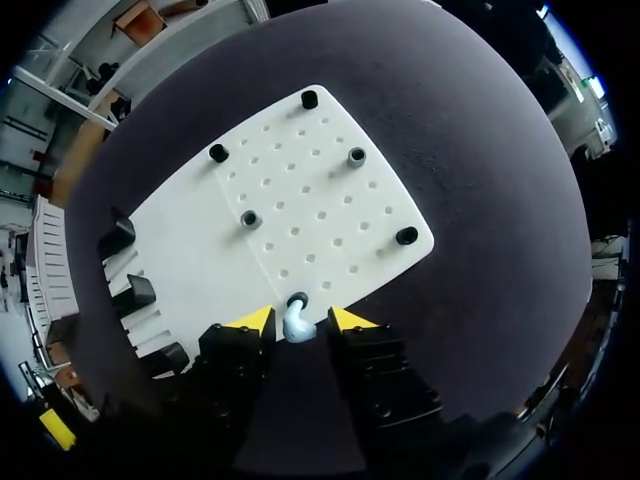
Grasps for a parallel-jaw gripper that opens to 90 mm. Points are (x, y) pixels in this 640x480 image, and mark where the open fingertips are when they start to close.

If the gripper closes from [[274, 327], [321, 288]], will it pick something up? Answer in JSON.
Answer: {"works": true}

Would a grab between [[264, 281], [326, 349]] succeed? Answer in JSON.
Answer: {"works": true}

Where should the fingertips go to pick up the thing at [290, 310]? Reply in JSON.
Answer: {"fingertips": [[276, 327], [325, 294]]}

